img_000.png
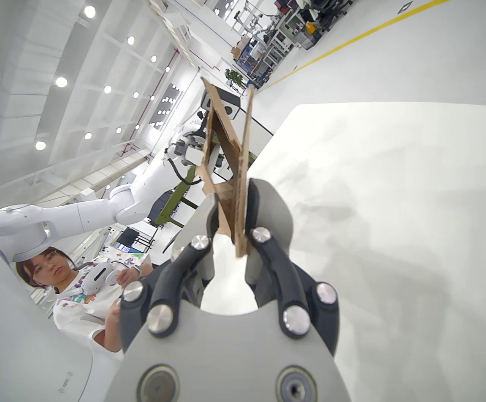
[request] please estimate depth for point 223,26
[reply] 3.92 m
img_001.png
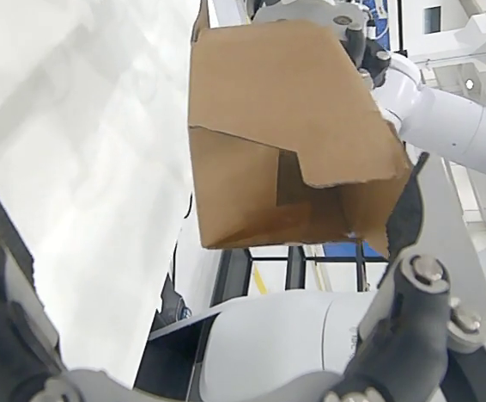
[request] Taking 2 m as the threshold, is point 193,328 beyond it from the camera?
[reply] no
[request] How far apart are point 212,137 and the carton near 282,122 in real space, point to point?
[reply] 0.03 m
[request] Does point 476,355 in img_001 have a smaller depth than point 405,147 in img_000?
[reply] yes
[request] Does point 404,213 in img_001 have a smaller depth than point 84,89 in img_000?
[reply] yes
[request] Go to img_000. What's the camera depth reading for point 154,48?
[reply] 5.01 m
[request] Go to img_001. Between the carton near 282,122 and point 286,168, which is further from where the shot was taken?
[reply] point 286,168
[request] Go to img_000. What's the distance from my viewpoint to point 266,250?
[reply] 0.08 m
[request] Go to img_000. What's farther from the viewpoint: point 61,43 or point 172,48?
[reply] point 172,48
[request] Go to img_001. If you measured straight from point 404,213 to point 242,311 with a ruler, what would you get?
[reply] 0.57 m
